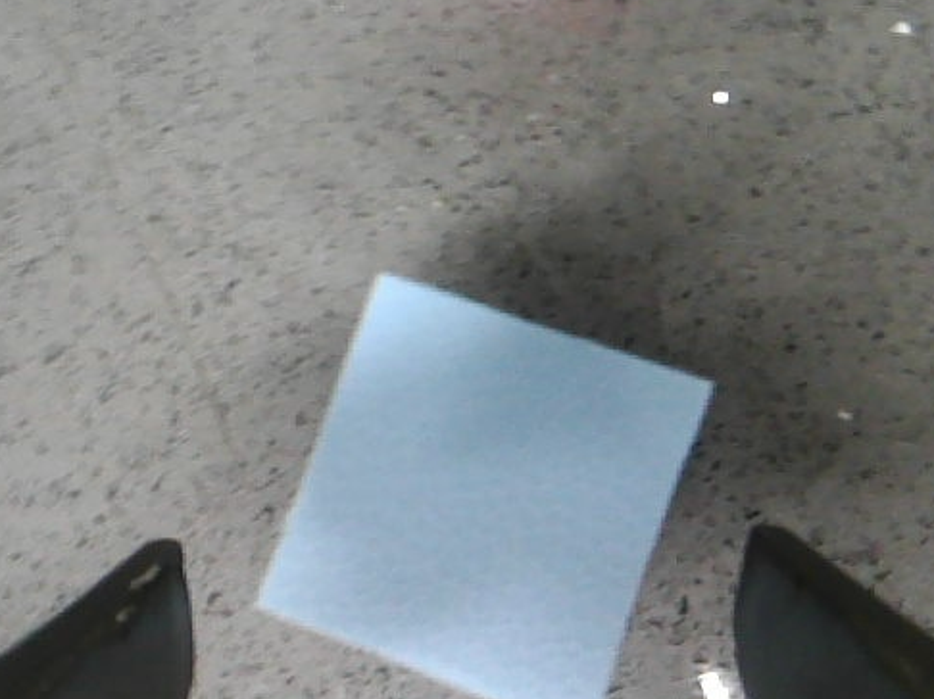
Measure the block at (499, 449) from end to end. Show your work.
True span ~ 5.9 cm
Opposite edges: (423, 671), (542, 328)
Span in pixels = sqrt((542 - 423)**2 + (671 - 328)**2) = 363 px
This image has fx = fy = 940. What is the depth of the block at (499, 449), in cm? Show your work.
Distance from the camera = focal length * true span / span in pixels = 940 * 5.9 / 363 = 15.3 cm
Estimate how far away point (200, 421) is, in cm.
22.8
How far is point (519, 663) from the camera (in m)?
0.152
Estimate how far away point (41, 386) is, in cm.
23.5
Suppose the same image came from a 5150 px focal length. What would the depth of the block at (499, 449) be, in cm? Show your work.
Distance from the camera = focal length * true span / span in pixels = 5150 * 5.9 / 363 = 83.7 cm
